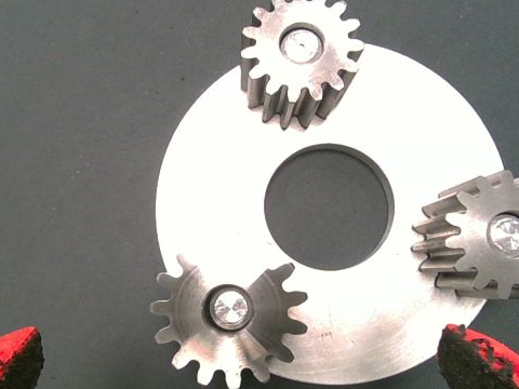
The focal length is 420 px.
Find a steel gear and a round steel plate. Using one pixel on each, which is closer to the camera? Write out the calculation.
Steel gear: at (486, 227), depth ≈ 13.5 cm
Round steel plate: at (375, 313), depth ≈ 16.0 cm
Compare the depths: 13.5 < 16.0
Answer: steel gear
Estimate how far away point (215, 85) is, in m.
0.175
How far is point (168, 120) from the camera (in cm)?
17.9
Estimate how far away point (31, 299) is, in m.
0.170
